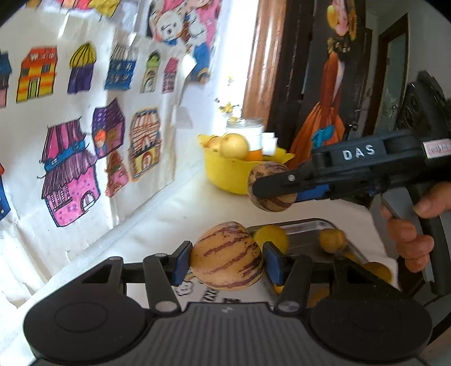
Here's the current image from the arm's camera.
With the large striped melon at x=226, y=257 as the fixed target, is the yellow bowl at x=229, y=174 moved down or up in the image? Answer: down
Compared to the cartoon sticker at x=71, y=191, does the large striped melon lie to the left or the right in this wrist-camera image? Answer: right
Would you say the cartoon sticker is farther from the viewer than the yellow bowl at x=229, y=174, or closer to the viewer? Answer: closer
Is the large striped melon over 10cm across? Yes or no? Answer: no
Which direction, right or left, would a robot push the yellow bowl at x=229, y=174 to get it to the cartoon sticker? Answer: left
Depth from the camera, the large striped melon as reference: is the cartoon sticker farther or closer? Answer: farther
